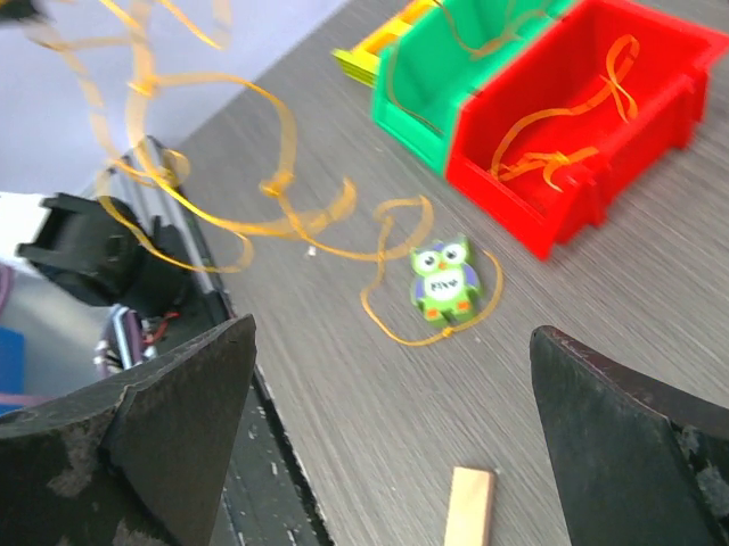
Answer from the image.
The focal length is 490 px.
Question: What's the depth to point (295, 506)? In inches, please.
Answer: About 15.0 inches

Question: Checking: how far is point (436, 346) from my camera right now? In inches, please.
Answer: About 15.2 inches

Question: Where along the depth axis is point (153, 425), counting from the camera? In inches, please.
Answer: About 3.6 inches

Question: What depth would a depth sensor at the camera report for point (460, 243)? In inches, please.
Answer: About 15.6 inches

